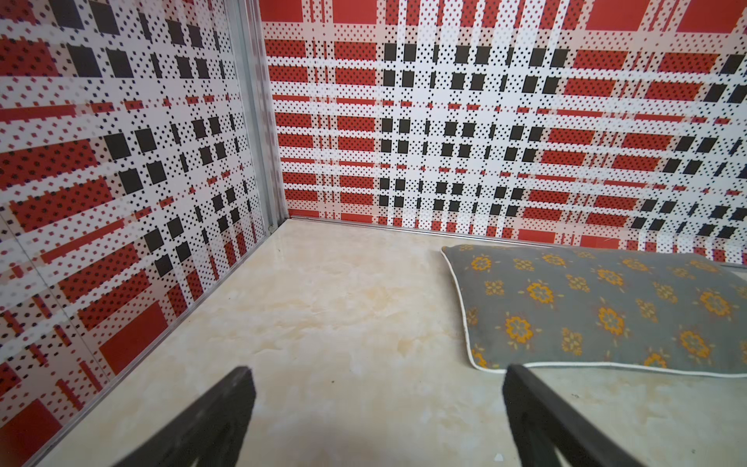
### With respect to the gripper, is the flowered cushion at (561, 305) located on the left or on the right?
right

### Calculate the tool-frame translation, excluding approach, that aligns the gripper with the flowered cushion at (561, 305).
7.1 in right; 3.5 in down

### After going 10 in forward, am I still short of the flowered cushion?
nope

